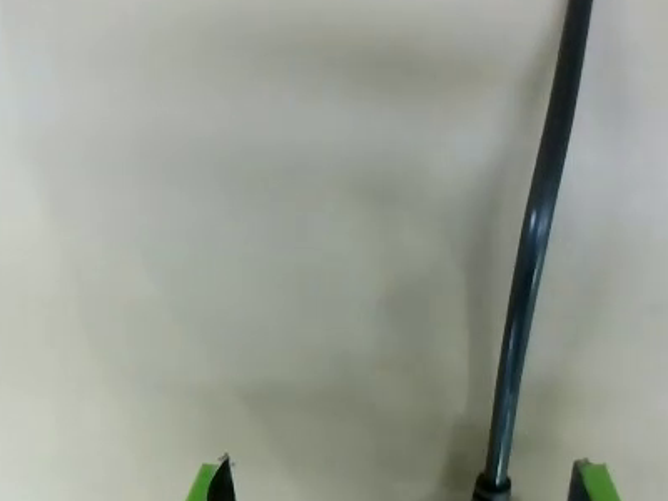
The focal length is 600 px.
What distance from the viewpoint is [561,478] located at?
0.569ft

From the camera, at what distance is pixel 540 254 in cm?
14.4

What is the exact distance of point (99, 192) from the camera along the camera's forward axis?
182mm

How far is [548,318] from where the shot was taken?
16.3 centimetres

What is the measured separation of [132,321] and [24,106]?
0.081 m

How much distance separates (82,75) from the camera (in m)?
0.174

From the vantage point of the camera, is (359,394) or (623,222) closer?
(623,222)

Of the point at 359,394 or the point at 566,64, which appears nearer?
the point at 566,64

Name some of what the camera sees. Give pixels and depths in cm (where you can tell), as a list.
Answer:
- table [177,196]: 17.7 cm
- cable [535,229]

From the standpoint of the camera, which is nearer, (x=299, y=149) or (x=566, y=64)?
(x=566, y=64)

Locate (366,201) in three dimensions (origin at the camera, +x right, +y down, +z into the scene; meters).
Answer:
(0.009, -0.014, 0.166)

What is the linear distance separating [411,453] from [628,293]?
0.271 feet

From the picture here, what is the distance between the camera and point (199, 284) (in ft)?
0.597

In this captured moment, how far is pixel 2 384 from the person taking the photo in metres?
0.209

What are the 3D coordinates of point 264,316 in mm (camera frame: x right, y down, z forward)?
(-21, 20, 180)

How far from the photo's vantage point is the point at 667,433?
16.3cm

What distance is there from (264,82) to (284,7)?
2.2 cm

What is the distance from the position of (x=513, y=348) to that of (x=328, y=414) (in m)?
0.064
